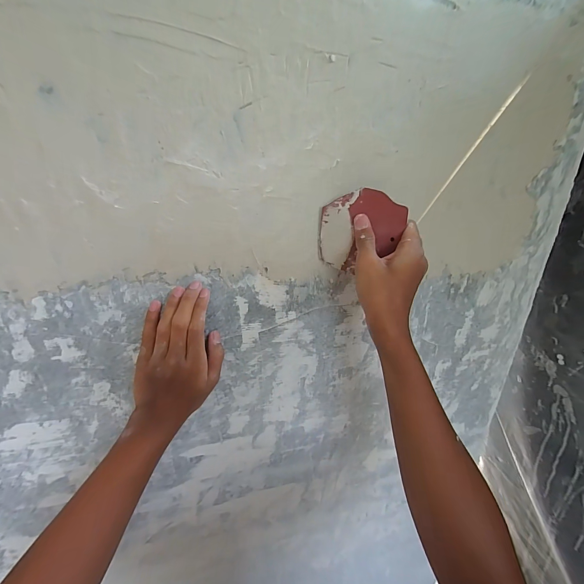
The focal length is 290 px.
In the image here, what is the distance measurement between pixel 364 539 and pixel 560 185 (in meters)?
0.723

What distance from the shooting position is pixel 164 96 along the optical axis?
10.80 inches

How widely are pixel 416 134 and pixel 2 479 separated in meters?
0.633

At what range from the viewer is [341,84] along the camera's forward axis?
31.2 centimetres

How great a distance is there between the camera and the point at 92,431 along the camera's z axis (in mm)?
355

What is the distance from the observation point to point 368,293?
0.302m

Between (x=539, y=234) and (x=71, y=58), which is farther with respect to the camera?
(x=539, y=234)

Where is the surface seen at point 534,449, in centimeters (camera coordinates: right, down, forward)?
(53.1, 34.5, 63.2)

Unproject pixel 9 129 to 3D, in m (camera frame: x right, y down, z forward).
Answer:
(-0.234, -0.134, 0.248)

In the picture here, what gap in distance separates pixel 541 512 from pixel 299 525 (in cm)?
57.1

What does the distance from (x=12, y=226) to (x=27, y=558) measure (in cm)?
28.3

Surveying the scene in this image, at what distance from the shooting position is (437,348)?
474mm

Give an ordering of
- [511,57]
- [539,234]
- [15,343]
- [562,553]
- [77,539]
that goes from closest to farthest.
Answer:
[77,539] → [15,343] → [511,57] → [539,234] → [562,553]

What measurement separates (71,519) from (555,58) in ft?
2.357

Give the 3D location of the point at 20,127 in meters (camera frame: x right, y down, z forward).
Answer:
(-0.227, -0.137, 0.250)

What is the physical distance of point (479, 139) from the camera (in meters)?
0.379

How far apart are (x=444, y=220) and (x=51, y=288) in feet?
1.553

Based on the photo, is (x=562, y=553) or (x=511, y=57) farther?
(x=562, y=553)

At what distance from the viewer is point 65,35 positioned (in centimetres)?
23.9

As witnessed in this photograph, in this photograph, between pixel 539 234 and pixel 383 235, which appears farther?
pixel 539 234

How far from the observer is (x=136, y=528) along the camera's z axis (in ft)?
1.348

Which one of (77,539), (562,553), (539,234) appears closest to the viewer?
(77,539)

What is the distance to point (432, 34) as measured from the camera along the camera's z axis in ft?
1.054
